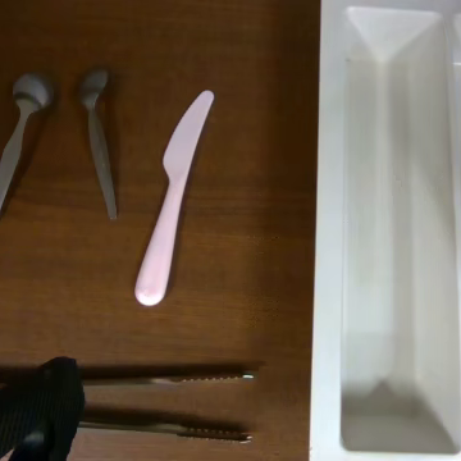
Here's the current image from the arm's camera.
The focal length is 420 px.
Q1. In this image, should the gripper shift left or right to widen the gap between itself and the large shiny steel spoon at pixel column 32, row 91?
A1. Right.

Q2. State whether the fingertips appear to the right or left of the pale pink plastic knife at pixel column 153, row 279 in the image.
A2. Right.

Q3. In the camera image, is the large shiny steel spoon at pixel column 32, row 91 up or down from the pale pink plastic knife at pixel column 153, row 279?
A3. Up.

